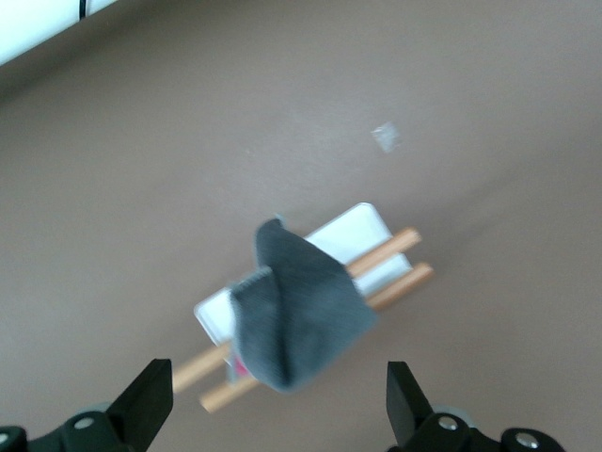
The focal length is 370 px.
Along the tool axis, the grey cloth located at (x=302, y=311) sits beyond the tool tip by 11.5 cm.
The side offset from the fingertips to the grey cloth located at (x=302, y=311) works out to 0.9 cm to the right.
